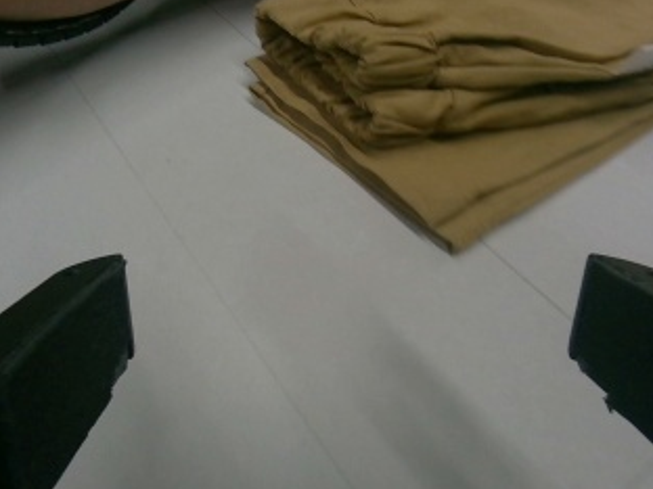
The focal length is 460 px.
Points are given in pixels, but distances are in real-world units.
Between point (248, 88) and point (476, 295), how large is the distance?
0.496ft

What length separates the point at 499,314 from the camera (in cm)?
16.2

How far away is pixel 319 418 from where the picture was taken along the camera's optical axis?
15.0cm

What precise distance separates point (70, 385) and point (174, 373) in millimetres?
98

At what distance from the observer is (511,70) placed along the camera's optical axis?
0.177 meters

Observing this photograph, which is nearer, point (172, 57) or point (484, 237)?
point (484, 237)

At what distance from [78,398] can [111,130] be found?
0.190 metres

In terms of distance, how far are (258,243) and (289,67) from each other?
0.088m

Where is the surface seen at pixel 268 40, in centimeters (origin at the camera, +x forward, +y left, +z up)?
(21.8, 2.8, 9.9)

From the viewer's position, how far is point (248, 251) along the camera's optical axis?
0.603 feet

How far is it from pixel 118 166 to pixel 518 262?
182mm

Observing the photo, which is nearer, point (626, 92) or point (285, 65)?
point (626, 92)

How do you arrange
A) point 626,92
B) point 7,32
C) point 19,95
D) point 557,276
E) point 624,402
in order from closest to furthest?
point 624,402, point 557,276, point 626,92, point 7,32, point 19,95

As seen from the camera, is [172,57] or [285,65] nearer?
[285,65]

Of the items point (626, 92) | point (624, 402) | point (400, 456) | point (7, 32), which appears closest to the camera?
point (624, 402)

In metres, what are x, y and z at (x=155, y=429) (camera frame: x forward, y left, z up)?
(0.153, 0.059, -0.064)

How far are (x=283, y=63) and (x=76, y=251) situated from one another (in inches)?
5.04

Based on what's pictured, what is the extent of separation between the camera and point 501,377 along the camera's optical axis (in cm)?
15.2

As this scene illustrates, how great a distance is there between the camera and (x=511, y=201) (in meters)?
0.177

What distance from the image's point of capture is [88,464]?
15.0 centimetres

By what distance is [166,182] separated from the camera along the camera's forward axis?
0.678 ft

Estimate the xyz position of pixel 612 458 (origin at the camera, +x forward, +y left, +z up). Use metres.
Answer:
(0.138, -0.084, -0.063)

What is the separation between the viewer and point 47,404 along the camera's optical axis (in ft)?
0.207
